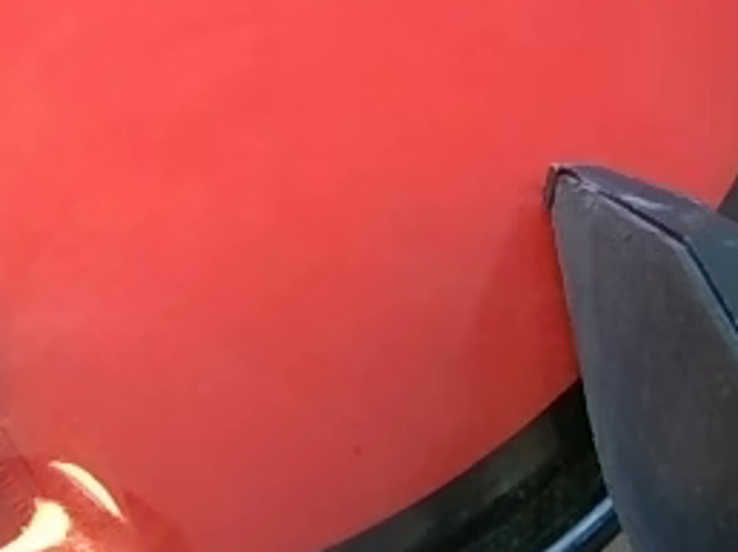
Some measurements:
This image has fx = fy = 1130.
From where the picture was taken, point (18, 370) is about 11 centimeters away.
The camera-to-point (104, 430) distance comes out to 11 centimeters.
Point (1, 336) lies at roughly 11 centimeters from the camera.
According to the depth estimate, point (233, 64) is 12 centimeters from the camera.
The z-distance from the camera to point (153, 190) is 12 centimeters.
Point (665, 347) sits 10 centimeters from the camera.
